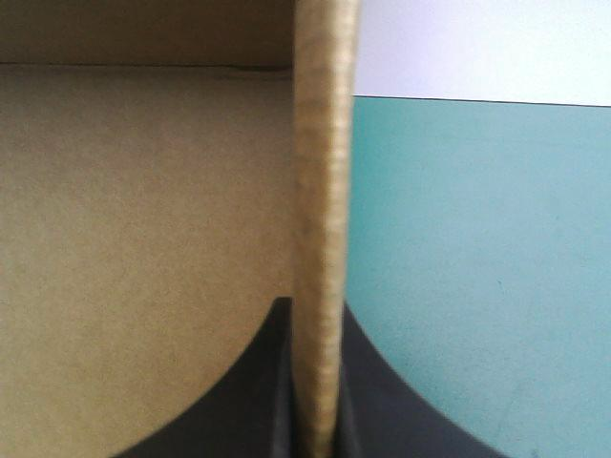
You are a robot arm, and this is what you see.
Q: What's the spatial distance between the spot at (405, 433) and the spot at (216, 172)? Report lengths in inches. Format: JSON
A: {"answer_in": 4.9}
Q: I'm trying to tell which is farther from the camera, the spot at (405, 433) or the spot at (216, 172). Format: JSON
A: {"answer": "spot at (216, 172)"}
Q: the camera and the spot at (419, 235) less than 10 inches apart? Format: JSON
A: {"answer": false}
Q: Nearer to camera: the spot at (51, 332), or the spot at (433, 93)? Format: JSON
A: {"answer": "spot at (51, 332)"}
Q: Which of these two is further from the camera: the spot at (537, 157), the spot at (139, 414)? Format: JSON
A: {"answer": "spot at (537, 157)"}
Q: So how far is the spot at (433, 93) from the spot at (139, 414)? Report lengths in inches. Format: JSON
A: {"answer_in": 19.5}
Q: dist the spot at (419, 235) to the spot at (537, 157)? Report lengths in inches. Format: JSON
A: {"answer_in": 5.8}
